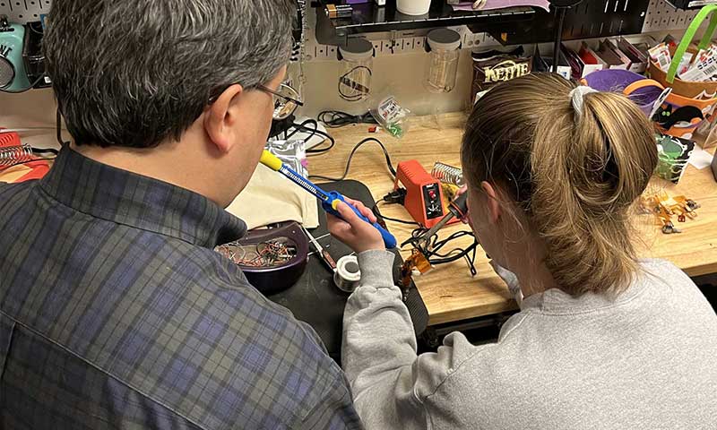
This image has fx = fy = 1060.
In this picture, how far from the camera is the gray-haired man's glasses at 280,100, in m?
1.80 metres
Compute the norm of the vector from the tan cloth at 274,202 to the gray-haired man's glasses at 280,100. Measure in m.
0.20 metres
